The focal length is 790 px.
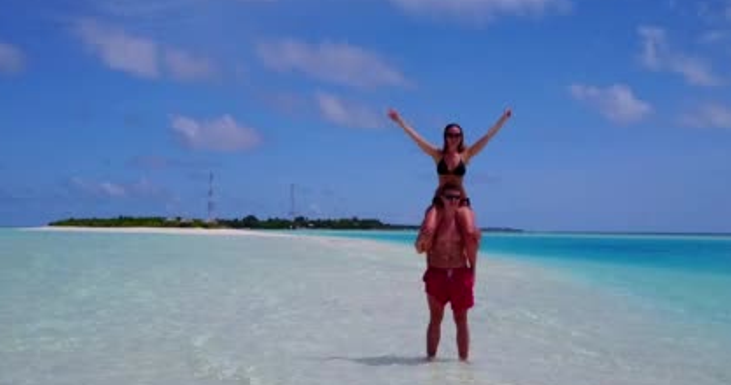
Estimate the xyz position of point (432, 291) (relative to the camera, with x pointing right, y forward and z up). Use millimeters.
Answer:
(611, 7194, -895)

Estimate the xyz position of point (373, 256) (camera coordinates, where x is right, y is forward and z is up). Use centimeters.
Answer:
(31, 3117, -251)

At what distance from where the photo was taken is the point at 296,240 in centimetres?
5683

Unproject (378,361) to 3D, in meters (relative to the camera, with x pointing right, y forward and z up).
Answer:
(0.12, 7.34, -1.56)

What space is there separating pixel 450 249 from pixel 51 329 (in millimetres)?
4733

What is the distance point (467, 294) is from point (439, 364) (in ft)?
2.32

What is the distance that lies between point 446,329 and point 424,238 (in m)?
2.83

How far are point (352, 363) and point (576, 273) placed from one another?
20.0 meters

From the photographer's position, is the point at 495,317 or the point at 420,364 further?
the point at 495,317

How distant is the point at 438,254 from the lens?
708cm

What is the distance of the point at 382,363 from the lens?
7.25 meters

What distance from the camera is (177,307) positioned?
11258 mm

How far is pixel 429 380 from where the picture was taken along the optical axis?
6456 millimetres

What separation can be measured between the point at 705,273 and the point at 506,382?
79.2ft

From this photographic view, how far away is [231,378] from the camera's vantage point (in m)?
6.43

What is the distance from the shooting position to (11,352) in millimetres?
7484

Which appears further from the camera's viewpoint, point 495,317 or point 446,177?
point 495,317

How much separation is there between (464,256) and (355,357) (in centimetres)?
146

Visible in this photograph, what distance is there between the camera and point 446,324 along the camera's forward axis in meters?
9.95

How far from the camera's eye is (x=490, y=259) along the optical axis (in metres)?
32.7
